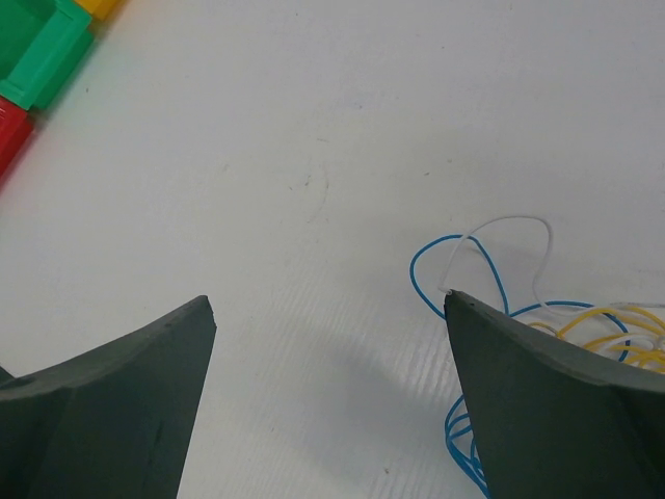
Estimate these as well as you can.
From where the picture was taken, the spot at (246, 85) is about 14.0 in away.
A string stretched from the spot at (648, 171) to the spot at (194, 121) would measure 13.4 in.
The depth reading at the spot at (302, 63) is 13.5 in.
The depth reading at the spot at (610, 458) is 2.5 in.
